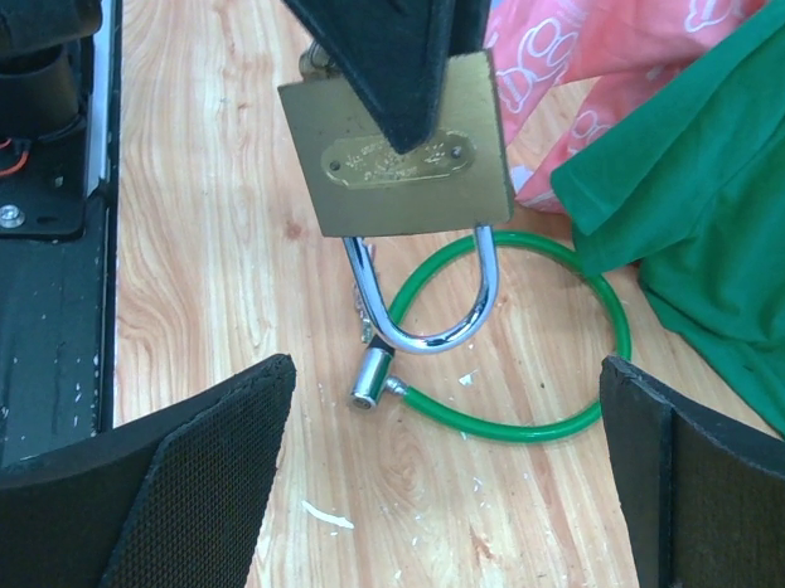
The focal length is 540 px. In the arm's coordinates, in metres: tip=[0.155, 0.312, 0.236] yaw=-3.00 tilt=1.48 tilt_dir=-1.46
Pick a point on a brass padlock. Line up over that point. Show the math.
Brass padlock: pixel (435, 189)
Where the gripper would land: (310, 528)
Gap right in the picture ≈ -0.012 m (as if seen from straight overhead; perspective puts the point's pixel right of the landing spot)
Gap up in the picture ≈ 0.051 m
Picture right, in the arm's axes = (cos(yaw), sin(yaw)) = (cos(-3.00), sin(-3.00)) = (-0.990, -0.141)
Picture up, in the arm's axes = (-sin(yaw), cos(yaw)) = (0.141, -0.990)
Move = gap right × picture right + gap up × picture up = -0.012 × (-0.990, -0.141) + 0.051 × (0.141, -0.990) = (0.019, -0.049) m
New position = tip + move = (0.155, 0.312) + (0.019, -0.049) = (0.174, 0.263) m
Length of the move = √(0.019² + (-0.049)²) = 0.053 m
Lined up before moving (within 0.02 m)? 0.053 ≥ 0.02, so no
